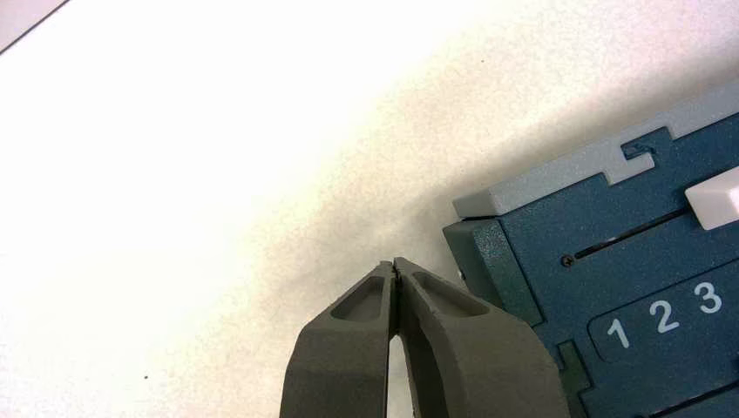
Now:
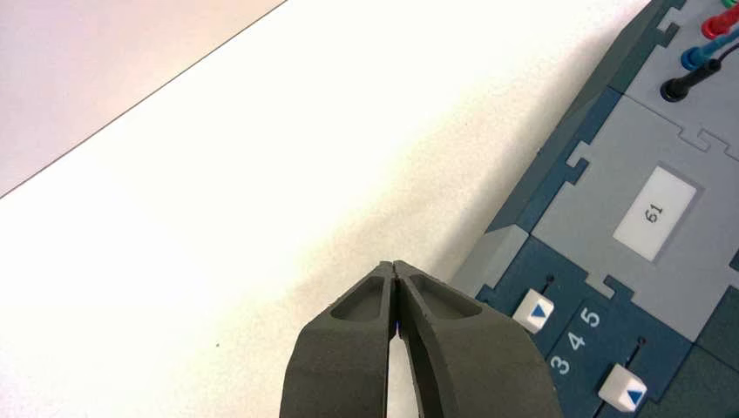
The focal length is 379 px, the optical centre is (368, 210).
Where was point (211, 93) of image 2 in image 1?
[116, 27]
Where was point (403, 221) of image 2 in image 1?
[394, 203]
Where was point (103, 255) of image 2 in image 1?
out of view
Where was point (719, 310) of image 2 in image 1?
out of view
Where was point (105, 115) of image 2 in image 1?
out of view
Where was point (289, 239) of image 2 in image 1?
[237, 233]
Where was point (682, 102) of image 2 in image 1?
out of view
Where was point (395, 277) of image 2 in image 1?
on the gripper
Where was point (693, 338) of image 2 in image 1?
out of view
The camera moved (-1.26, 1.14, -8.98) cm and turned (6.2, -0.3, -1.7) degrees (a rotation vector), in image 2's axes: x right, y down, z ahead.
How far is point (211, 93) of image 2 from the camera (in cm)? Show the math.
Same point in image 1: (116, 27)
Lens distortion: small
Corrected for the turn = (116, 27) rotated by (-6.2, 0.3, 1.7) degrees = (135, 69)
Parallax in x = 135 − 211 = -76 px
Pixels from centre = 135 − 368 = -233 px
Depth = (focal length × move right − pixels from centre × move ahead) ÷ parallax = (379 × (-1.26) − (-233) × (-8.98)) ÷ (-76) = (-477.54 − 2092.34) ÷ (-76) = -2569.88 ÷ (-76) = 33.8 cm
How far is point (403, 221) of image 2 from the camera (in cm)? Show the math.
Same point in image 1: (394, 203)
Lens distortion: small
Corrected for the turn = (394, 203) rotated by (-6.2, 0.3, 1.7) degrees = (396, 245)
Parallax in y = 245 − 221 = 24 px
Pixels from centre = 245 − 210 = 35 px
Depth = (focal length × move down − pixels from centre × move ahead) ÷ parallax = (379 × 1.14 − 35 × (-8.98)) ÷ 24 = (432.06 − (-314.3)) ÷ 24 = 746.36 ÷ 24 = 31.1 cm
